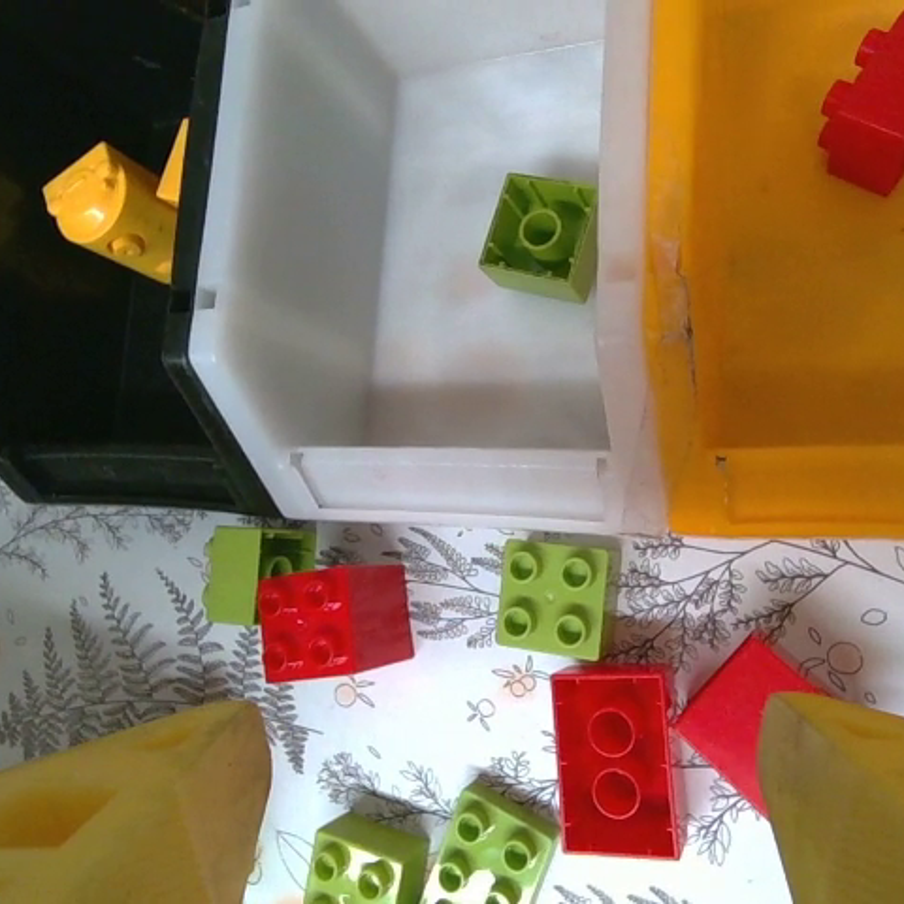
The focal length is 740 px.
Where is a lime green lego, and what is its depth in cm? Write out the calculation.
Position in the image: (539, 253)
Edges: (532, 293), (555, 179)
Span in pixels = √((555 − 532)² + (293 − 179)²) = 116 px
Actual span ≈ 3.5 cm
Depth = focal length × actual span ÷ span in pixels = 740 × 3.5 ÷ 116 = 22.3 cm
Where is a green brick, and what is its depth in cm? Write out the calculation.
Position in the image: (368, 861)
Edges: (312, 855), (422, 873)
Span in pixels = √((422 − 312)² + (873 − 855)²) = 111 px
Actual span ≈ 3.4 cm
Depth = focal length × actual span ÷ span in pixels = 740 × 3.4 ÷ 111 = 22.7 cm
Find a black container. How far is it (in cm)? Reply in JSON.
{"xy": [36, 339], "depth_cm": 27.6}
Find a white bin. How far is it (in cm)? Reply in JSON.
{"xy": [388, 387], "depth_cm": 26.1}
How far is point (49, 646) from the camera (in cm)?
30.5
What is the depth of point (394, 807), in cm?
24.2
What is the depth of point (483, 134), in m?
0.262
